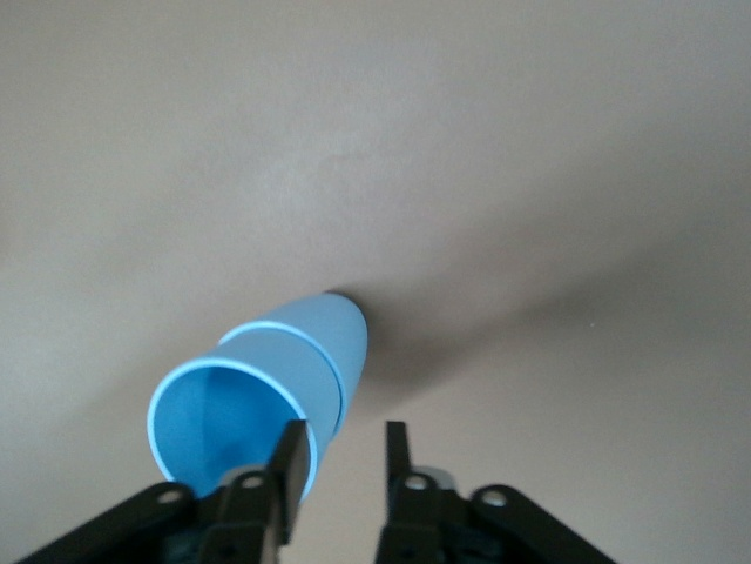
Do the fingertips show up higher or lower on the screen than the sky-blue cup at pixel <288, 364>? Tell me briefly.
In the picture, the fingertips appear lower than the sky-blue cup at pixel <288, 364>.
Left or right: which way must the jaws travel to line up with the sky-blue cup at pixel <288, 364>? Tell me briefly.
The answer is left.
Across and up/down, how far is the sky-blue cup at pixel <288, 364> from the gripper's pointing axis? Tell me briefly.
The gripper should go 0.027 metres left and 0.022 metres up.
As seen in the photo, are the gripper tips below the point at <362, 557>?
No.
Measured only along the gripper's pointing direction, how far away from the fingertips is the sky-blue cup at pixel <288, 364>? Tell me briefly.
I'd say 0.030 metres.
